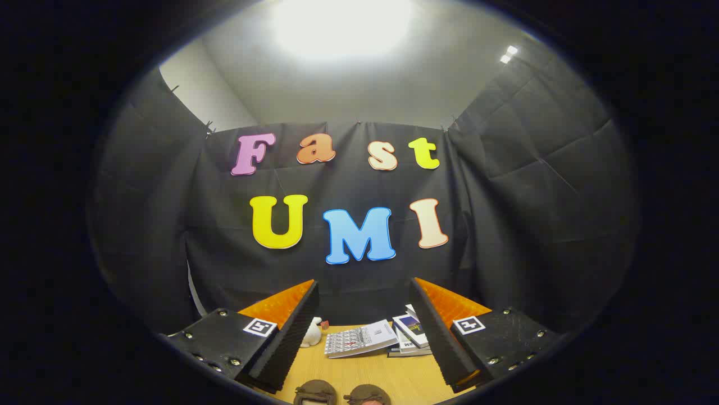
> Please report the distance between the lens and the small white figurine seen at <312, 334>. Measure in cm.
48.1 cm
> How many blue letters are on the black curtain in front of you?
There is one blue letter on the curtain.
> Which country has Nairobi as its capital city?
Kenya
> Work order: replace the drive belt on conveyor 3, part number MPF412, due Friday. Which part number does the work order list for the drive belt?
MPF412
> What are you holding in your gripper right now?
Nothing, the gripper is empty.
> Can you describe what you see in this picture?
Through a round fisheye view, an open black-and-orange gripper points towards a wooden table with books, a white object and two dark round objects, in front of black curtains with colourful letters spelling 'Fast UMI'.
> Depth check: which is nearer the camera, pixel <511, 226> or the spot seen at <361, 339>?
the spot seen at <361, 339>
